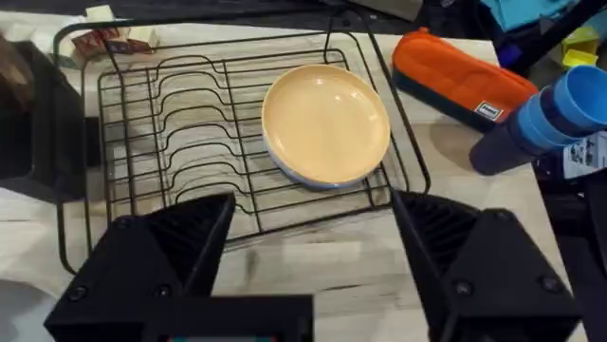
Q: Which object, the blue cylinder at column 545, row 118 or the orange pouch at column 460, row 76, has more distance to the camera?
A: the orange pouch
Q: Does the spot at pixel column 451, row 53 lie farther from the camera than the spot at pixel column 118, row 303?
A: yes
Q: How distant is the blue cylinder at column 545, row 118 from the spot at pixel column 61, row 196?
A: ~53.8cm
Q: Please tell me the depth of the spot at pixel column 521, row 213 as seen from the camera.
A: ~53.4cm
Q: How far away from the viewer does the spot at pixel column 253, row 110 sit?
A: ~51.9cm
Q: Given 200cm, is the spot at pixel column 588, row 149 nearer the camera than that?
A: yes
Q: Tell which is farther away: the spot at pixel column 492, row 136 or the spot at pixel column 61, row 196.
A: the spot at pixel column 492, row 136
